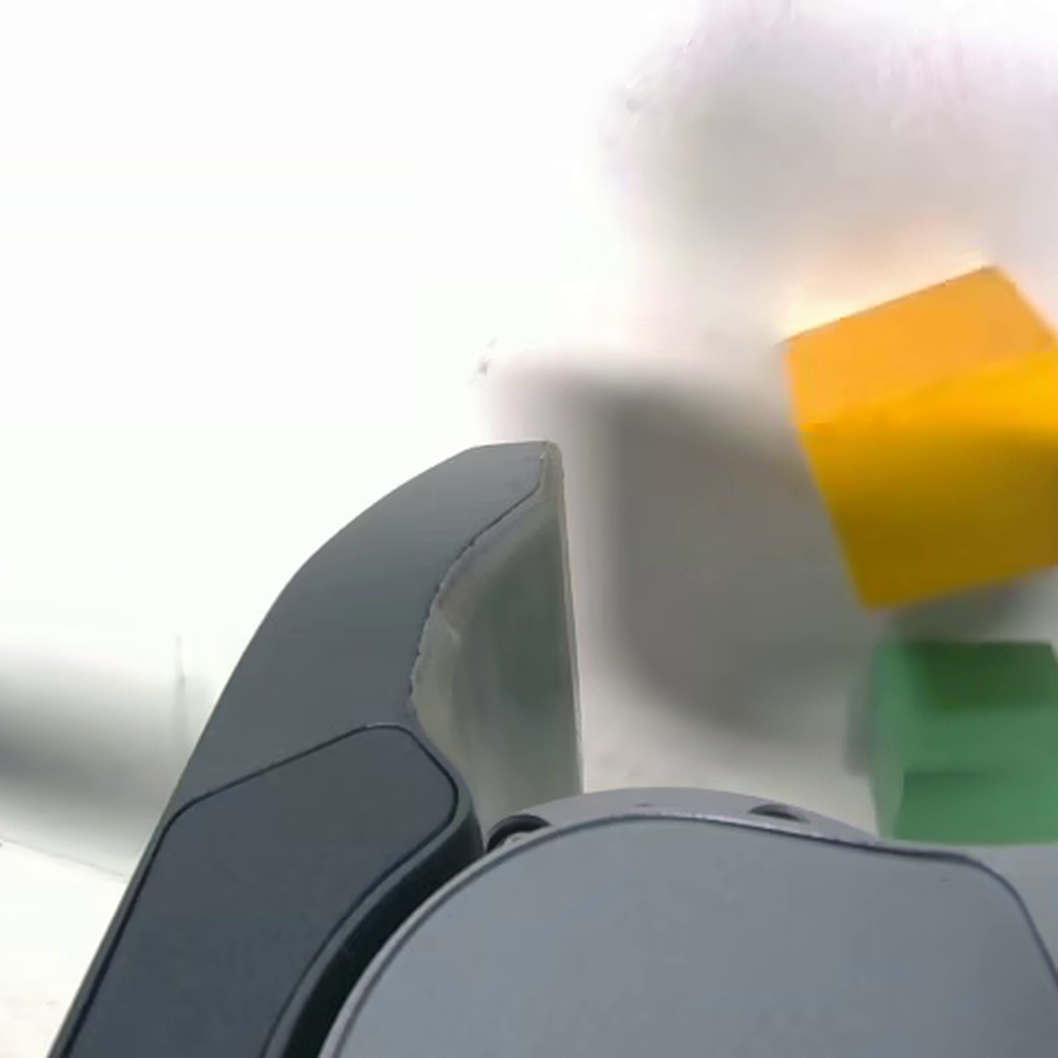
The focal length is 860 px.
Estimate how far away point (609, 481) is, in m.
0.196
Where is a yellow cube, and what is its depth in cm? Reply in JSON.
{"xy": [933, 397], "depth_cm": 13.6}
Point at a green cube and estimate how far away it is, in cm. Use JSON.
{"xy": [986, 750], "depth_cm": 17.6}
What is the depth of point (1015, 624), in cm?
19.9
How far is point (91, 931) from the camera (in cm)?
34.7
